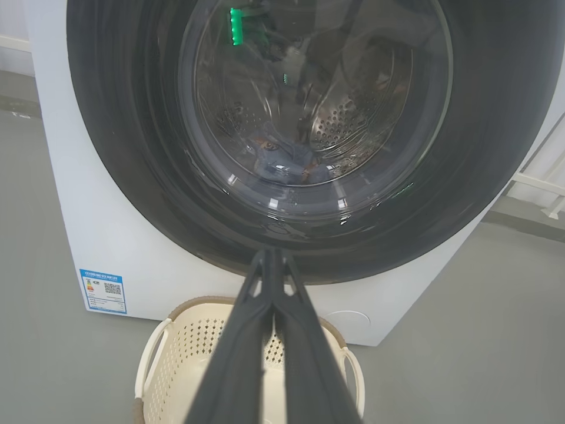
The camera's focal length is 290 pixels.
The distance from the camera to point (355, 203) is 0.381 m.
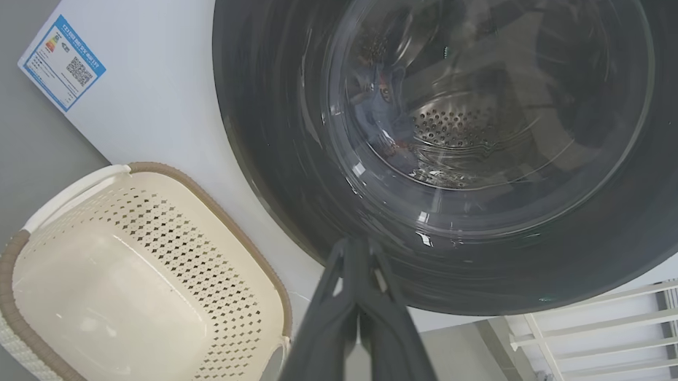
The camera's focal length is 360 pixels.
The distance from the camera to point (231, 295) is 0.501 m.
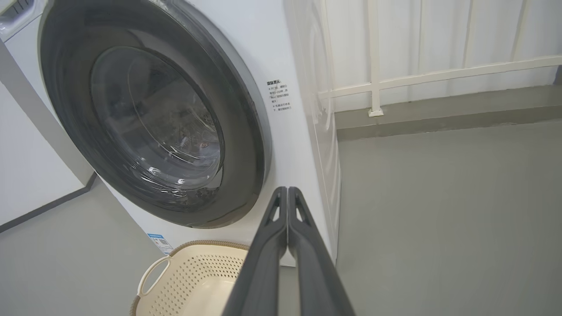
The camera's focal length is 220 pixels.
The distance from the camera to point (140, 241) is 0.805 m.
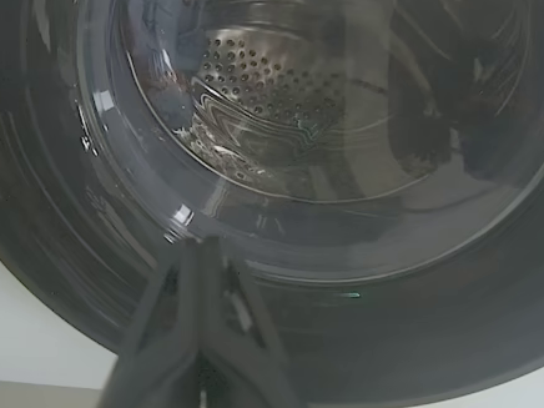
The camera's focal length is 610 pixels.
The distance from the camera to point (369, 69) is 0.374 m.
